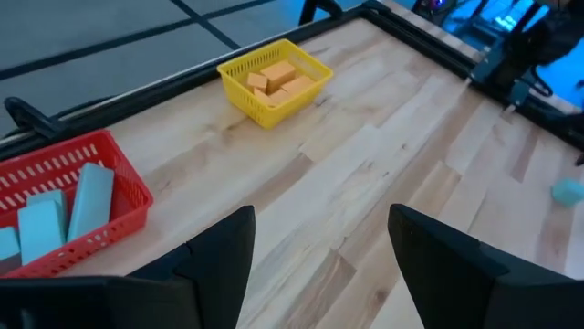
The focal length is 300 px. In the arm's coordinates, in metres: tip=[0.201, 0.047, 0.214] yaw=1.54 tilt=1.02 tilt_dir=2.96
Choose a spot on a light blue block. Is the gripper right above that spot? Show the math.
Light blue block: pixel (89, 215)
Where the gripper would land: (248, 327)
Offset right in the picture: about -0.171 m
Offset up in the picture: about 0.090 m
Picture right, in the arm's axes = (cos(yaw), sin(yaw)) = (cos(1.54), sin(1.54)) = (0.031, 1.000)
Picture up, in the arm's axes = (-sin(yaw), cos(yaw)) = (-1.000, 0.031)
Move = offset right * picture right + offset up * picture up = -0.171 * (0.031, 1.000) + 0.090 * (-1.000, 0.031) = (-0.095, -0.168) m
Target = tip + move = (0.201, 0.047) + (-0.095, -0.168) = (0.106, -0.121) m
Length of the move = sqrt((-0.095)^2 + (-0.168)^2) = 0.193 m
Lined up (within 0.02 m)? 0.193 >= 0.02, so no
